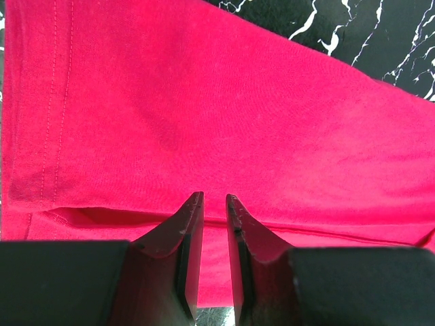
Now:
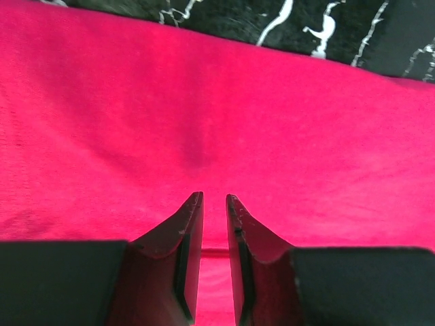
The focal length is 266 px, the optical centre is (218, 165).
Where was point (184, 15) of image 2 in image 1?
[236, 9]
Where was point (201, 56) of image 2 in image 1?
[244, 44]
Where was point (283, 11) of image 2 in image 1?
[306, 23]
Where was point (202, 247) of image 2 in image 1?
[209, 219]
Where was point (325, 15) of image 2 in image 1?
[334, 33]
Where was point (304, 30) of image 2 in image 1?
[318, 41]
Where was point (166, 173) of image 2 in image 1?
[193, 143]
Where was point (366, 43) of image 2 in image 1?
[356, 58]
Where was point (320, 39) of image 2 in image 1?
[327, 50]
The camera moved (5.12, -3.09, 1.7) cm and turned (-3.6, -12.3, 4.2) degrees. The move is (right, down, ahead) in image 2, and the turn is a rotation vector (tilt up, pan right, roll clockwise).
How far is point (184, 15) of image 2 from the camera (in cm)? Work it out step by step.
Match in image 1: (236, 9)
Lens distortion: small
Corrected for the turn = (236, 9) rotated by (3.6, 12.3, -4.2) degrees = (284, -24)
Disparity in x = 284 − 184 = 100 px
Pixels from centre = 284 − 218 = 66 px
Depth = (focal length × move right − pixels from centre × move ahead) ÷ disparity = (266 × 5.12 − 66 × 1.7) ÷ 100 = (1361.92 − 112.2) ÷ 100 = 1249.72 ÷ 100 = 12.5 cm
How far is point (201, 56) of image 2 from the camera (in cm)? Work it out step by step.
Match in image 1: (244, 44)
Lens distortion: small
Corrected for the turn = (244, 44) rotated by (3.6, 12.3, -4.2) degrees = (295, 13)
Disparity in x = 295 − 201 = 94 px
Pixels from centre = 295 − 218 = 77 px
Depth = (focal length × move right − pixels from centre × move ahead) ÷ disparity = (266 × 5.12 − 77 × 1.7) ÷ 94 = (1361.92 − 130.9) ÷ 94 = 1231.02 ÷ 94 = 13.1 cm
